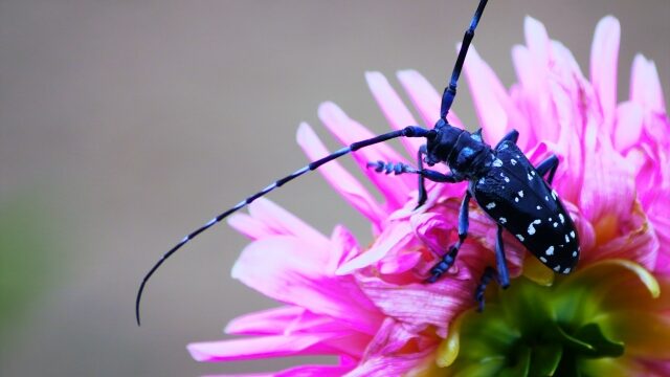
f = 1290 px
**Question:** What is the depth value of the pink petal at 277,346?
a. 31.4 centimetres
b. 18.7 centimetres
**Answer:** b. 18.7 centimetres

**Question:** What is the depth value of the point at 659,238?
a. 8.3 centimetres
b. 17.9 centimetres
c. 12.2 centimetres
**Answer:** b. 17.9 centimetres

**Question:** What is the depth value of the point at 646,143?
a. 33.8 centimetres
b. 10.0 centimetres
c. 18.4 centimetres
**Answer:** c. 18.4 centimetres

**Question:** What is the depth value of the point at 486,97?
a. 85.0 centimetres
b. 19.9 centimetres
c. 41.2 centimetres
**Answer:** b. 19.9 centimetres

**Question:** What is the depth value of the point at 546,115?
a. 11.7 centimetres
b. 4.5 centimetres
c. 7.3 centimetres
d. 18.9 centimetres
**Answer:** d. 18.9 centimetres

**Question:** If you stretched a string from the point at 486,97 straight to the pink petal at 277,346, how long would it be?
a. 2.7 centimetres
b. 5.0 centimetres
**Answer:** b. 5.0 centimetres

